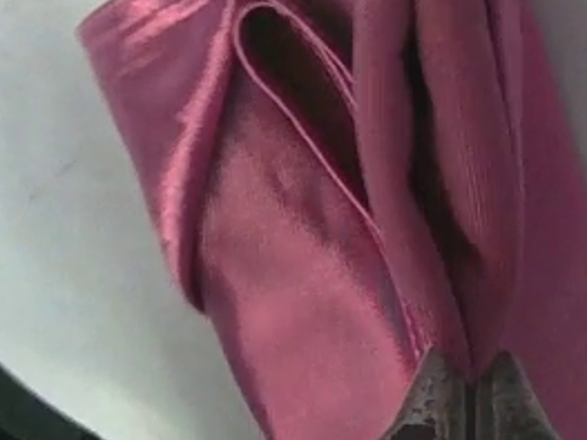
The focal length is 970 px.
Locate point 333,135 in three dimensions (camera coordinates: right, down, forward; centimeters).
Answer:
(0.8, -1.6, 18.1)

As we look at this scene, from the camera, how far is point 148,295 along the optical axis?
292mm

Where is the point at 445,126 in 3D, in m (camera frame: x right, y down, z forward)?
(0.022, -0.013, 0.134)

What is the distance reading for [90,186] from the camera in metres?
0.29

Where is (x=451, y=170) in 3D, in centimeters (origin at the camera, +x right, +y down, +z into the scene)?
(2.3, -0.7, 13.6)

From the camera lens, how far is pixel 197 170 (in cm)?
21.0

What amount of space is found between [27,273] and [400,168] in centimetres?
24.8

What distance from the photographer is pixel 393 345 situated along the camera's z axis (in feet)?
0.62

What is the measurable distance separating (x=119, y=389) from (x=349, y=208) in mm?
175

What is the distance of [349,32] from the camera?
16.8 centimetres

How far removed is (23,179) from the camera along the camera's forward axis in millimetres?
332

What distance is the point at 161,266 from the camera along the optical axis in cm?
27.9

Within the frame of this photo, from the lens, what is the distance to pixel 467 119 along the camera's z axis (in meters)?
0.13

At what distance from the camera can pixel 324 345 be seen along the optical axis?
0.668 feet

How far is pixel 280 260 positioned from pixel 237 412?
8.4cm
